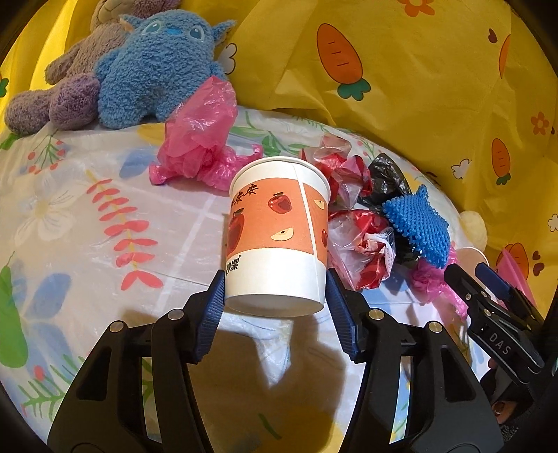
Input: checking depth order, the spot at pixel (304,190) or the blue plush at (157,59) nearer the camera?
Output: the spot at pixel (304,190)
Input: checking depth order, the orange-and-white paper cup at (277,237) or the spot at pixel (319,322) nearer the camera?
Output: the orange-and-white paper cup at (277,237)
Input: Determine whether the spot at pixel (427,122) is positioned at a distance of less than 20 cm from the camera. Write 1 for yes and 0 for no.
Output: 0
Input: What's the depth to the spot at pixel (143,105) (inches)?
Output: 8.0 in
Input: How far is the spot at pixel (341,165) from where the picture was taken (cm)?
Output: 17.1 cm
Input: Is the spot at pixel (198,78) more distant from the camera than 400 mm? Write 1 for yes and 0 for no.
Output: 0
